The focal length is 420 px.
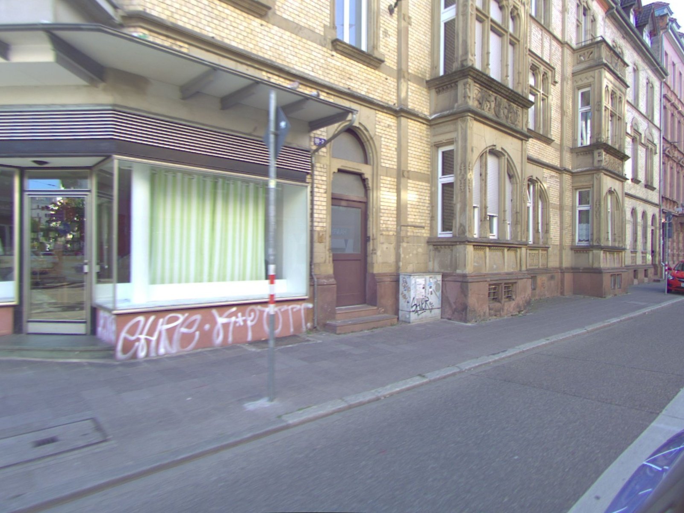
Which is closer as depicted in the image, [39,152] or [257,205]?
[39,152]

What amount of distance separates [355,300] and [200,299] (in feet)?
12.2

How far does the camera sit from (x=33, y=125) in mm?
5477

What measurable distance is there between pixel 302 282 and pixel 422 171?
13.9 ft

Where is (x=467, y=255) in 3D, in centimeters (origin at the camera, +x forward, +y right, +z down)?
(970, 279, -3)

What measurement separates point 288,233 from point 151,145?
3.05 meters

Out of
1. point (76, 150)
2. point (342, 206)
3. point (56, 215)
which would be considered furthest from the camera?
point (56, 215)

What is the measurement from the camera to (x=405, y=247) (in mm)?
9690

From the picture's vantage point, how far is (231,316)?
664 centimetres

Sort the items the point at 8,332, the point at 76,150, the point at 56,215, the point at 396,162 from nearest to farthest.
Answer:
the point at 76,150, the point at 8,332, the point at 396,162, the point at 56,215

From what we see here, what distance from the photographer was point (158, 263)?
651 centimetres

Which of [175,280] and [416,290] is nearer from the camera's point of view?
[175,280]

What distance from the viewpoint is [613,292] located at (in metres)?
16.6

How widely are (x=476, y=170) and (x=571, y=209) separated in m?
8.42

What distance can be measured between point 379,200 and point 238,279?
3.55m

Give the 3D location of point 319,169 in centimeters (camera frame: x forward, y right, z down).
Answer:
(804, -43, -160)

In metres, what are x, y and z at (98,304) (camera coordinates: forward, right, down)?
(6.00, -3.56, 0.68)

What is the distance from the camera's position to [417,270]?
32.0ft

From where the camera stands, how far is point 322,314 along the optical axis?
26.3 ft

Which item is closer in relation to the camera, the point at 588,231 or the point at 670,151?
the point at 588,231

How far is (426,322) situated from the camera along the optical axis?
9088 mm

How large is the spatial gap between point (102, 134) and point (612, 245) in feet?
57.3

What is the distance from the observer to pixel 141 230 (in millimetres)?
5923
